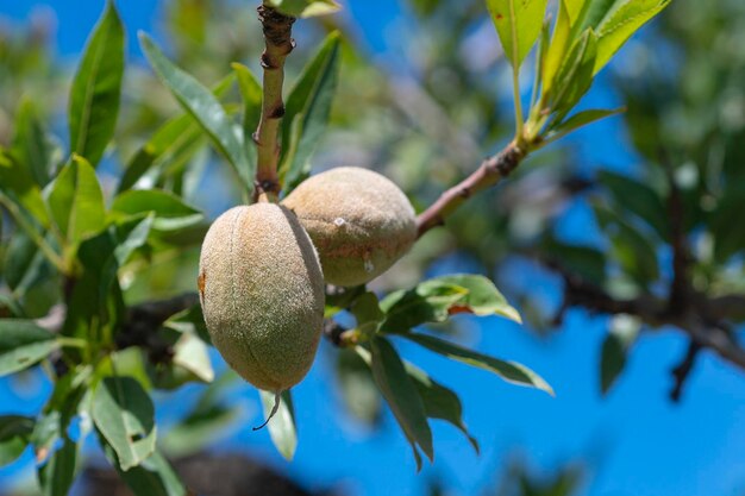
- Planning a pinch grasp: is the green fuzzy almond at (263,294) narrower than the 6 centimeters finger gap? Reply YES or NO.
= YES.
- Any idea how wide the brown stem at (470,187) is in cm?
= 0.4
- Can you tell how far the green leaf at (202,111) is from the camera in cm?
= 34.0
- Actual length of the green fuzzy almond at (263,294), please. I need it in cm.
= 3.7
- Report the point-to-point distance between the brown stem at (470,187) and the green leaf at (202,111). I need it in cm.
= 6.8
